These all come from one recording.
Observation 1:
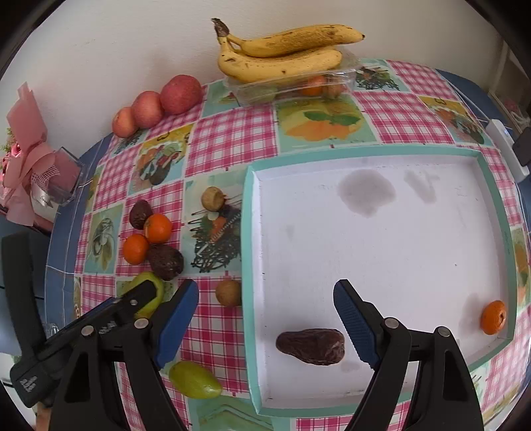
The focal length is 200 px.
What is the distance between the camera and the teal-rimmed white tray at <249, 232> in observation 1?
17.2 cm
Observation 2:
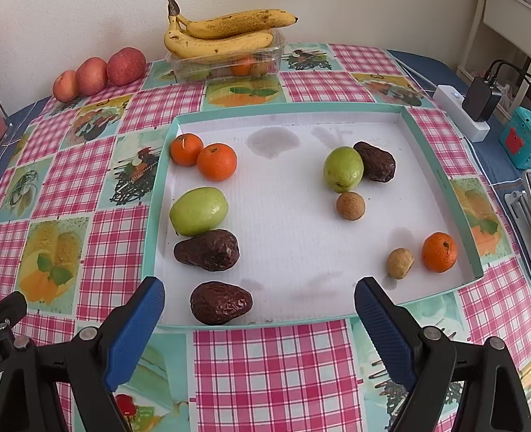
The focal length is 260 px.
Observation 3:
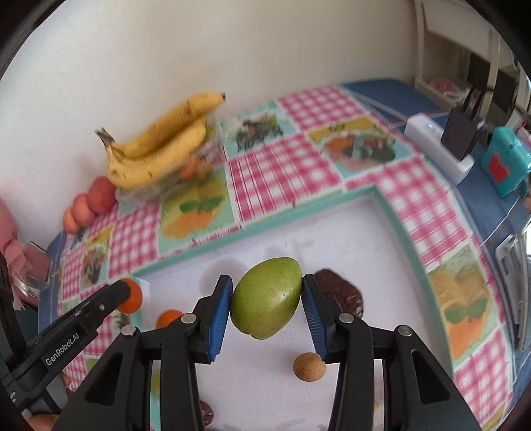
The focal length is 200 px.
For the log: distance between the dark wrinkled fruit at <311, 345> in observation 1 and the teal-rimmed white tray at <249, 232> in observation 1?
10.4 cm
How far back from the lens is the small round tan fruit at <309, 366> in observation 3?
12.7 cm
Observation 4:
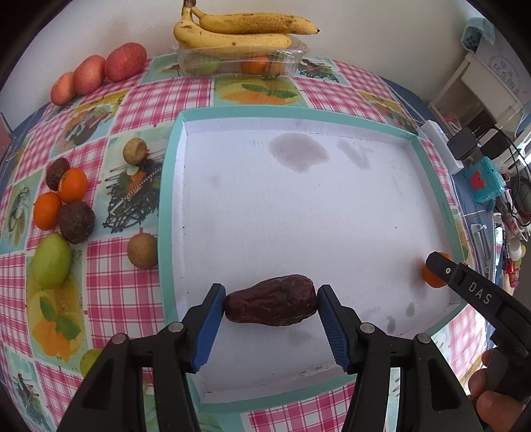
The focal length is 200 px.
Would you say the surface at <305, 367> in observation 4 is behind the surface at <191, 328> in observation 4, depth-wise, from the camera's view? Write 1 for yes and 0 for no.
1
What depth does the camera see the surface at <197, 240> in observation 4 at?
14.3 cm
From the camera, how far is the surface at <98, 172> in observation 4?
14.8 cm
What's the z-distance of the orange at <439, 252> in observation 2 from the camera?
18.7 cm
